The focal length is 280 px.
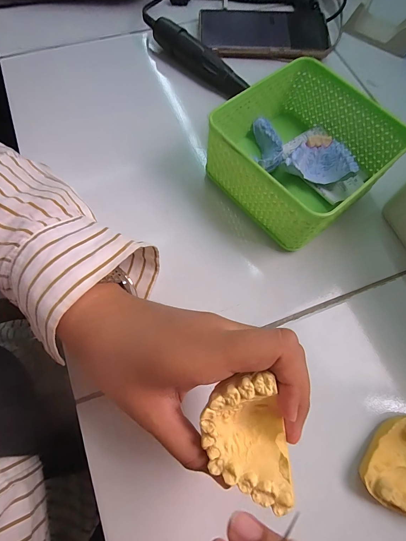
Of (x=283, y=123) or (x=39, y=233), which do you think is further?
(x=283, y=123)

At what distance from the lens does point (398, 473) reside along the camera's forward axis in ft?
0.62

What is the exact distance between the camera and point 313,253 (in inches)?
12.54

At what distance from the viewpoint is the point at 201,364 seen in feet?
0.41

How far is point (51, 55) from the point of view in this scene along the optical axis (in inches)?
13.96

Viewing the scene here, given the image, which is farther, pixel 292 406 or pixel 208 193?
pixel 208 193

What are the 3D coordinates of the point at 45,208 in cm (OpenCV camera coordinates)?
(-10.9, -4.3, 19.4)

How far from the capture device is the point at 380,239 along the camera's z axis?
29.1 cm

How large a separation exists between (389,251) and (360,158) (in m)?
0.10

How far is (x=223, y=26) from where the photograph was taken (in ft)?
1.22

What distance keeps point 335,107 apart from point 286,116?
5.4 cm

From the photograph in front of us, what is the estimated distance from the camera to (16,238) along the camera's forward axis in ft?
0.58

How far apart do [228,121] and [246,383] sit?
0.23m

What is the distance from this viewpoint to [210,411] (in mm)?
131

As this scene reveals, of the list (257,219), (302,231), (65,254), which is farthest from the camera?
(257,219)

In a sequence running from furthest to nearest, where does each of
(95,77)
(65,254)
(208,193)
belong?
(95,77) > (208,193) > (65,254)

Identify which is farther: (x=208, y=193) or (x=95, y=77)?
(x=95, y=77)

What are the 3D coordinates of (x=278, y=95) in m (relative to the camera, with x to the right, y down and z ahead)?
(0.074, -0.171, 0.280)

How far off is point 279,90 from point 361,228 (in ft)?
0.53

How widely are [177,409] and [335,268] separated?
249 millimetres

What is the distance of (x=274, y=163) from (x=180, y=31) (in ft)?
0.66

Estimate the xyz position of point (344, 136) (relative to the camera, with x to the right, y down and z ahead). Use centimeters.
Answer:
(14.1, -13.2, 28.0)

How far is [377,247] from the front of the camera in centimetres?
29.4
